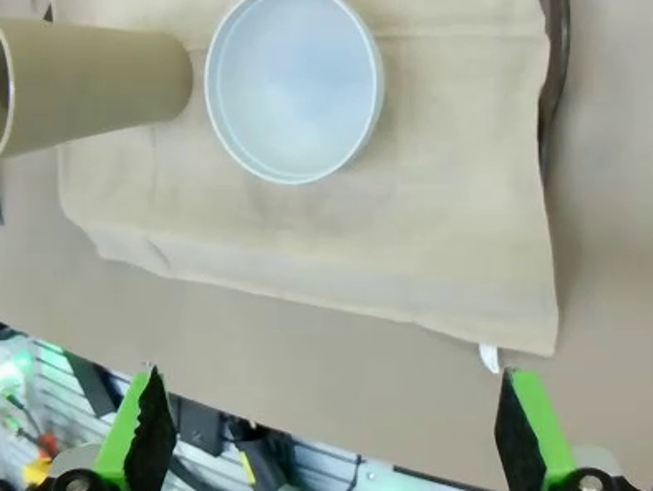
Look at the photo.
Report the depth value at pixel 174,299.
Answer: 49.2 centimeters.
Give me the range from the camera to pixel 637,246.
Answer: 31.0 centimeters.
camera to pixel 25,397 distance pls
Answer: 90.9 centimeters.
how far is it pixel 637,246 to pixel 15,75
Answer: 35.5 centimeters.
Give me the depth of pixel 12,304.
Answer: 63.5 centimeters.
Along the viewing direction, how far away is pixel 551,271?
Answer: 32.1 centimeters.
